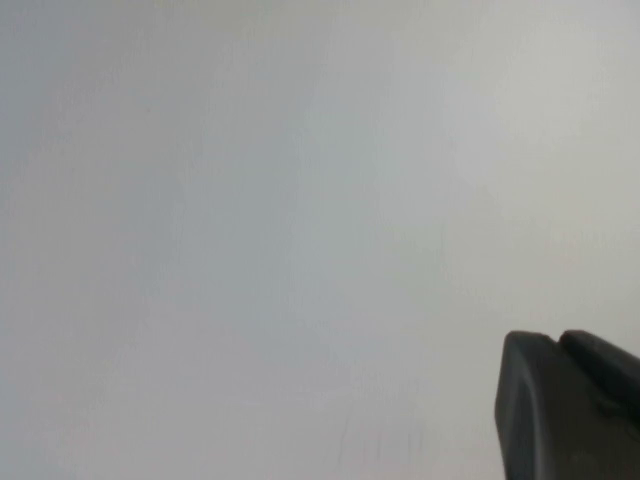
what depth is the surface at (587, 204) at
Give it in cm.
Somewhere near 40.6 cm.
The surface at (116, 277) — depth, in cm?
Depth: 43.8 cm.
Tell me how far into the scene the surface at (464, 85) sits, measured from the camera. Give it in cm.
About 40.8 cm.
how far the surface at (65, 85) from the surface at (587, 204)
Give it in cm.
Approximately 36.6 cm.
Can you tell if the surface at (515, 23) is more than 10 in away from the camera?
Yep.
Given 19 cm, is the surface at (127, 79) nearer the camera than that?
Nope.
